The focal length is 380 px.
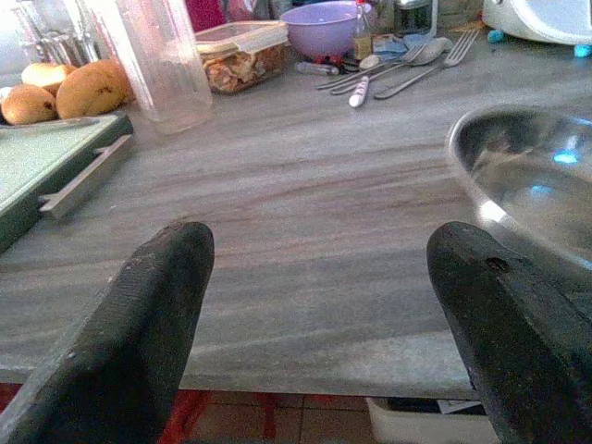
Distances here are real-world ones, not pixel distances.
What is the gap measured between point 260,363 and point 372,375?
46 millimetres

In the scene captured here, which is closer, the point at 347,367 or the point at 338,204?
the point at 347,367

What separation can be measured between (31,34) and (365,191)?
638mm

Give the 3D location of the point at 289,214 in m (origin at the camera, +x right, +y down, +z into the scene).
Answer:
(-0.005, -0.003, 0.241)

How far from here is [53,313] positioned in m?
0.203

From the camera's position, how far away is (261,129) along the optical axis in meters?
0.362

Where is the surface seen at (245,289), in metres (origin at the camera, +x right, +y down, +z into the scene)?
(-0.027, 0.036, 0.193)

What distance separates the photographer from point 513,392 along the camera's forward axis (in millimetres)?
64

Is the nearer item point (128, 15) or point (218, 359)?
point (218, 359)

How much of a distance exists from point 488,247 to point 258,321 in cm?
12.0

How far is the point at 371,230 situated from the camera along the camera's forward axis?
0.706 ft

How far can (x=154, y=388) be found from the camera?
6.4cm

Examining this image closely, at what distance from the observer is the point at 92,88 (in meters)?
0.463

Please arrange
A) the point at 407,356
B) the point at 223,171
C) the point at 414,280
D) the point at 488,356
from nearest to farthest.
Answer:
the point at 488,356 < the point at 407,356 < the point at 414,280 < the point at 223,171

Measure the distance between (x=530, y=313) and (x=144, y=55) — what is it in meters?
0.385

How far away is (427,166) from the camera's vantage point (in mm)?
259

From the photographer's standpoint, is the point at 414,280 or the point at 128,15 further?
the point at 128,15

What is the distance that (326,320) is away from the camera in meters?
0.169

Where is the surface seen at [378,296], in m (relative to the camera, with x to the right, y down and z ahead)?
(0.038, 0.036, 0.176)

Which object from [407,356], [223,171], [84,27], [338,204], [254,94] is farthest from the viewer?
[84,27]

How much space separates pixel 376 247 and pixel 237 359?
3.61 inches

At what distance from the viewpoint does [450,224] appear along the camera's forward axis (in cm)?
9.4

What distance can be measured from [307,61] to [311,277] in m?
0.419
